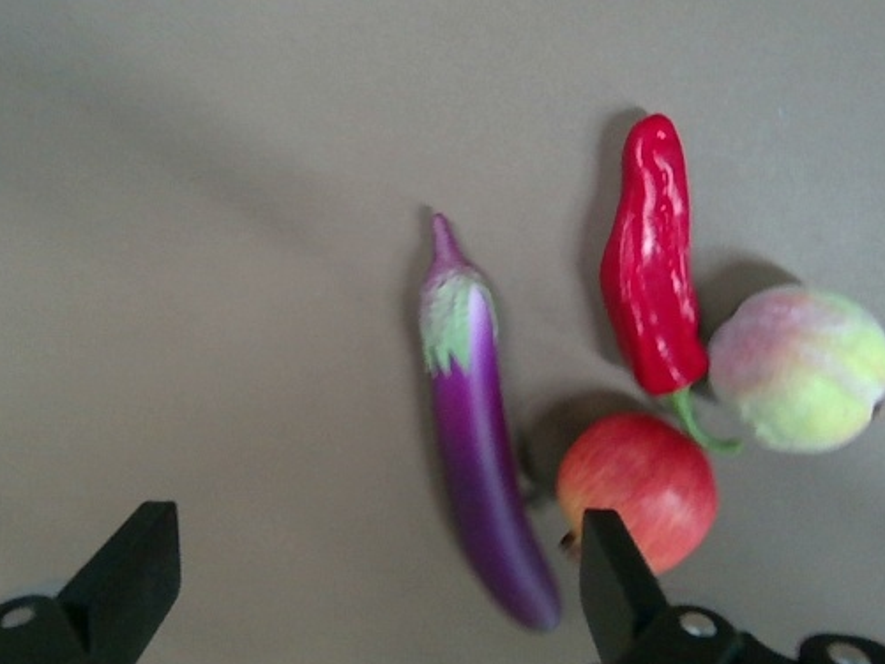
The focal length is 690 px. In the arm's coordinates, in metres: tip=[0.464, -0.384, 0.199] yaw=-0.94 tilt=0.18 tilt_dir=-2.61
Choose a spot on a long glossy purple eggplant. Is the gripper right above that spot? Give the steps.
Long glossy purple eggplant: at (456, 315)
Going straight down, the gripper lands at: (411, 302)
Error right in the image ≈ 0.022 m
Error up in the image ≈ 0.003 m
Image right, in the arm's axes = (cos(yaw), sin(yaw)) = (cos(-0.94), sin(-0.94)) = (0.590, -0.808)
Image up, in the arm's axes = (-sin(yaw), cos(yaw)) = (0.808, 0.590)
Move = error right × image right + error up × image up = 0.022 × (0.590, -0.808) + 0.003 × (0.808, 0.590) = (0.015, -0.016) m
Target = tip + move = (0.464, -0.384) + (0.015, -0.016) = (0.479, -0.400) m
Length of the move = √(0.015² + (-0.016)²) = 0.022 m
Lined up (within 0.02 m)? 0.022 ≥ 0.02, so no
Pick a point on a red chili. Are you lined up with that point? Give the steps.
Red chili: at (643, 271)
Going straight down, the gripper lands at: (411, 302)
Error right in the image ≈ 0.112 m
Error up in the image ≈ 0.024 m
Image right, in the arm's axes = (cos(yaw), sin(yaw)) = (cos(-0.94), sin(-0.94)) = (0.590, -0.808)
Image up, in the arm's axes = (-sin(yaw), cos(yaw)) = (0.808, 0.590)
Move = error right × image right + error up × image up = 0.112 × (0.590, -0.808) + 0.024 × (0.808, 0.590) = (0.085, -0.076) m
Target = tip + move = (0.464, -0.384) + (0.085, -0.076) = (0.549, -0.460) m
Length of the move = √(0.085² + (-0.076)²) = 0.114 m
Lined up (within 0.02 m)? 0.114 ≥ 0.02, so no
